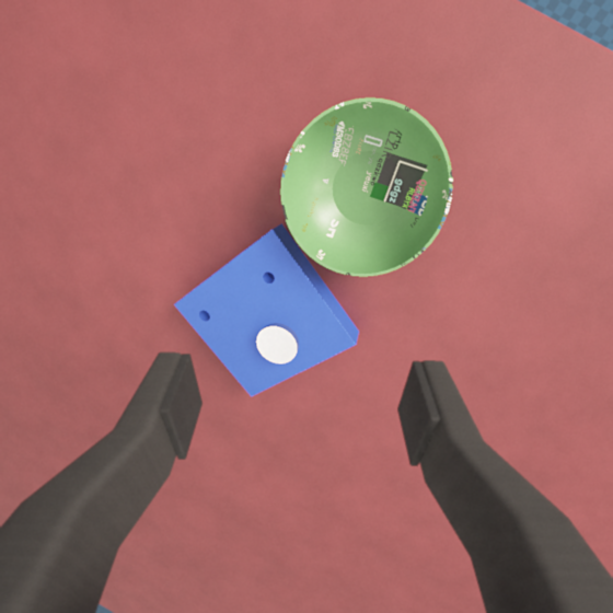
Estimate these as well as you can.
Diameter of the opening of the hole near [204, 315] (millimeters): 11
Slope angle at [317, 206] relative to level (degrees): 38
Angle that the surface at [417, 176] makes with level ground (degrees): 36
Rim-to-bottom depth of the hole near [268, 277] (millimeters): 11
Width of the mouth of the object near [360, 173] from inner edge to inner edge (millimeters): 103
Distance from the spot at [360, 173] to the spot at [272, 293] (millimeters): 114
